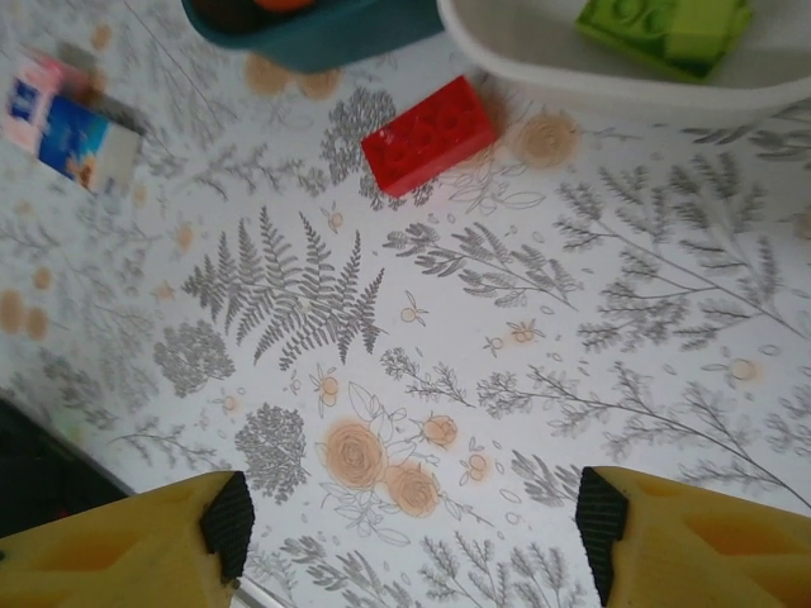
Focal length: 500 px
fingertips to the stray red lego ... Right: 1.1 cm / up: 4.4 cm / forward: 19.3 cm.
